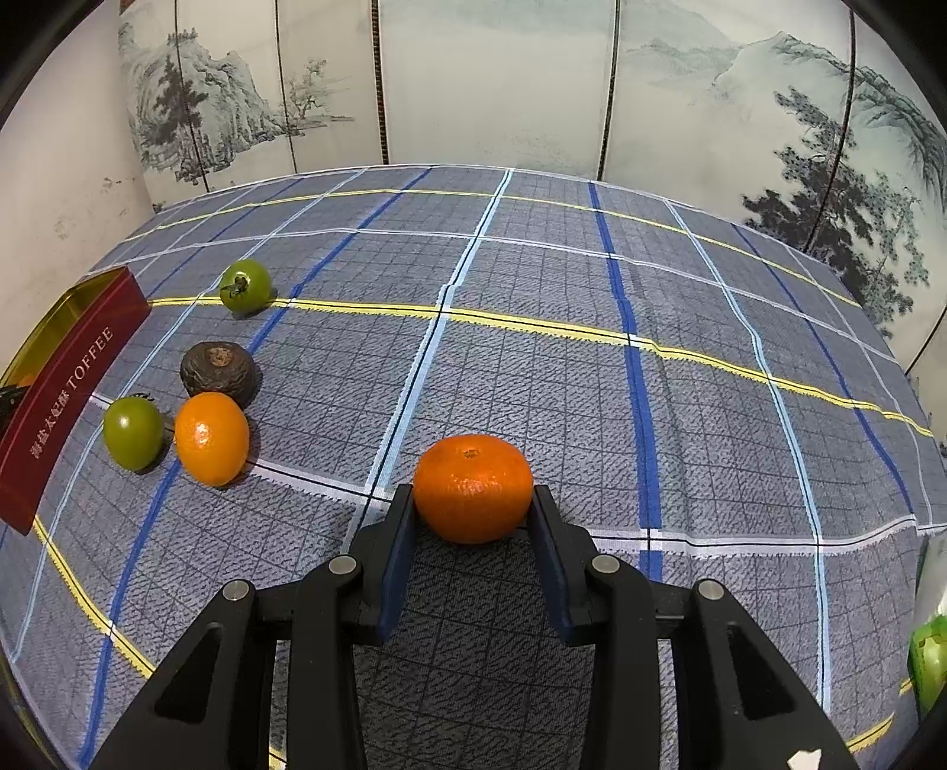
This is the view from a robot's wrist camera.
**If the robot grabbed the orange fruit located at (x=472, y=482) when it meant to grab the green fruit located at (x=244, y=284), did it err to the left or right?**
right

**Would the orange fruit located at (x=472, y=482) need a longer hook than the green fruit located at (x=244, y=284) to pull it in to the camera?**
no

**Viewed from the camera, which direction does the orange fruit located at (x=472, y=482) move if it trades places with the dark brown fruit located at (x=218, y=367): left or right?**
left

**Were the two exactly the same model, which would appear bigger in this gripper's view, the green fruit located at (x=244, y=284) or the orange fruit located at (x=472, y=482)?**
the orange fruit

